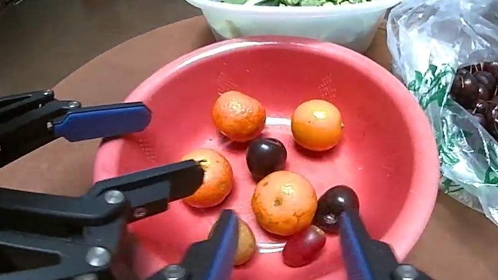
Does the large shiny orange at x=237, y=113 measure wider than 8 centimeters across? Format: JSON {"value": false}
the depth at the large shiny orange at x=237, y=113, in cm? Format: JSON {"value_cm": 20.0}
